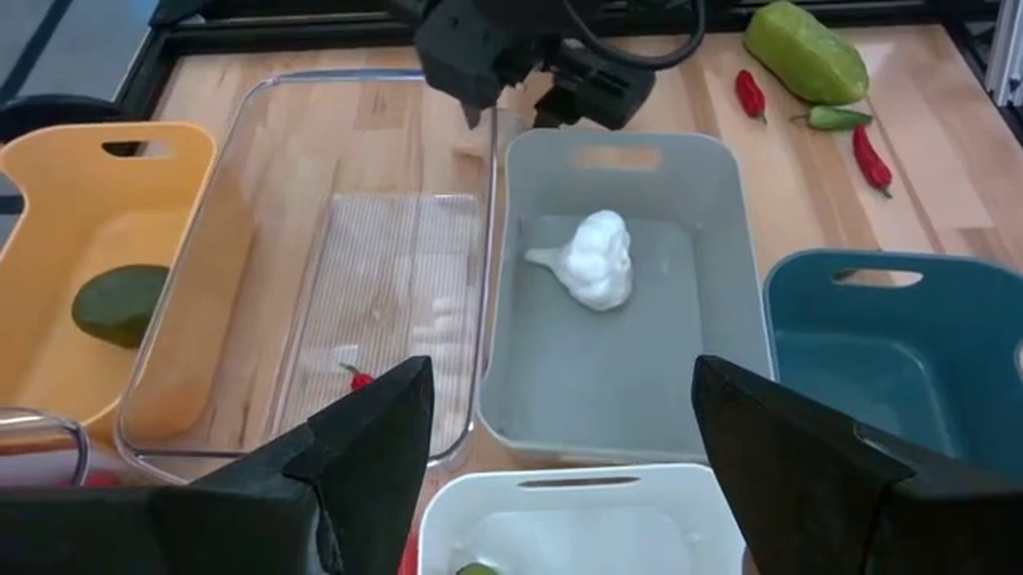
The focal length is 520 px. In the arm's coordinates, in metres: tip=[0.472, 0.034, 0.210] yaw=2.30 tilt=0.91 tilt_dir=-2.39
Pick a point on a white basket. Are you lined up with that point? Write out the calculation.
White basket: at (633, 519)
Going straight down, the gripper lands at: (549, 525)
Error right in the picture ≈ 0.045 m
Error up in the picture ≈ 0.003 m
Picture right, in the arm's axes = (cos(yaw), sin(yaw)) = (cos(2.30), sin(2.30)) = (-0.666, 0.746)
Picture up, in the arm's axes = (-sin(yaw), cos(yaw)) = (-0.746, -0.666)
Move = error right × picture right + error up × picture up = 0.045 × (-0.666, 0.746) + 0.003 × (-0.746, -0.666) = (-0.032, 0.032) m
Goal = tip + move = (0.472, 0.034) + (-0.032, 0.032) = (0.440, 0.066) m
Length of the move = √((-0.032)² + 0.032²) = 0.045 m
Lined up (within 0.02 m)? 0.045 ≥ 0.02, so no
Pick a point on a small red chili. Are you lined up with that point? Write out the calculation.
Small red chili: at (875, 170)
Going straight down, the gripper lands at: (549, 525)
Error right in the picture ≈ 0.253 m
Error up in the picture ≈ 0.241 m
Picture right, in the arm's axes = (cos(yaw), sin(yaw)) = (cos(2.30), sin(2.30)) = (-0.666, 0.746)
Picture up, in the arm's axes = (-sin(yaw), cos(yaw)) = (-0.746, -0.666)
Move = error right × picture right + error up × picture up = 0.253 × (-0.666, 0.746) + 0.241 × (-0.746, -0.666) = (-0.348, 0.028) m
Goal = tip + move = (0.472, 0.034) + (-0.348, 0.028) = (0.124, 0.062) m
Length of the move = √((-0.348)² + 0.028²) = 0.349 m
Lined up (within 0.02 m)? 0.349 ≥ 0.02, so no
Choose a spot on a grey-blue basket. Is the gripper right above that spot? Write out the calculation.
Grey-blue basket: at (900, 353)
Going straight down, the gripper lands at: (549, 525)
Error right in the picture ≈ 0.223 m
Error up in the picture ≈ 0.097 m
Picture right, in the arm's axes = (cos(yaw), sin(yaw)) = (cos(2.30), sin(2.30)) = (-0.666, 0.746)
Picture up, in the arm's axes = (-sin(yaw), cos(yaw)) = (-0.746, -0.666)
Move = error right × picture right + error up × picture up = 0.223 × (-0.666, 0.746) + 0.097 × (-0.746, -0.666) = (-0.221, 0.102) m
Goal = tip + move = (0.472, 0.034) + (-0.221, 0.102) = (0.251, 0.136) m
Length of the move = √((-0.221)² + 0.102²) = 0.243 m
Lined up (within 0.02 m)? 0.243 ≥ 0.02, so no
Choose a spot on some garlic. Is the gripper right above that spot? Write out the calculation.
Garlic: at (592, 264)
Going straight down, the gripper lands at: (549, 525)
Error right in the picture ≈ 0.029 m
Error up in the picture ≈ 0.136 m
Picture right, in the arm's axes = (cos(yaw), sin(yaw)) = (cos(2.30), sin(2.30)) = (-0.666, 0.746)
Picture up, in the arm's axes = (-sin(yaw), cos(yaw)) = (-0.746, -0.666)
Move = error right × picture right + error up × picture up = 0.029 × (-0.666, 0.746) + 0.136 × (-0.746, -0.666) = (-0.121, -0.069) m
Goal = tip + move = (0.472, 0.034) + (-0.121, -0.069) = (0.351, -0.035) m
Length of the move = √((-0.121)² + (-0.069)²) = 0.139 m
Lined up (within 0.02 m)? 0.139 ≥ 0.02, so no
